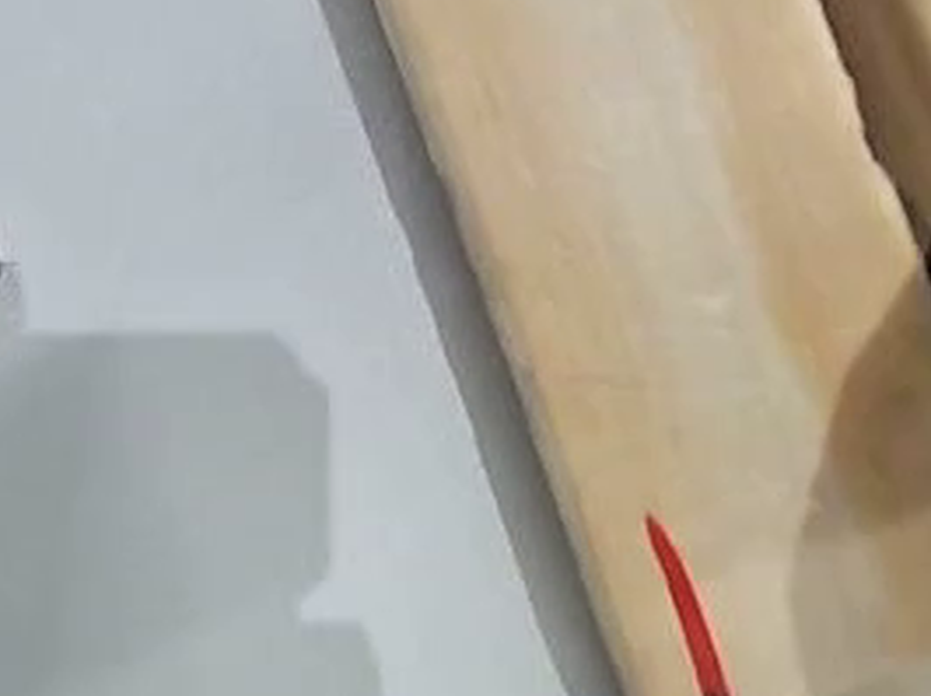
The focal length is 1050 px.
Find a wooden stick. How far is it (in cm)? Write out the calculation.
Location: (691, 243)
Edges: (456, 194), (838, 57)
Span in pixels = sqrt((838 - 456)^2 + (194 - 57)^2) = 406 px
Actual span ≈ 4.0 cm
Depth = focal length * actual span / span in pixels = 1050 * 4.0 / 406 = 10.3 cm
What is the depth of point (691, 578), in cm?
9.6
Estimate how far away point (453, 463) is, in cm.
11.1
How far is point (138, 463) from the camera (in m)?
0.111
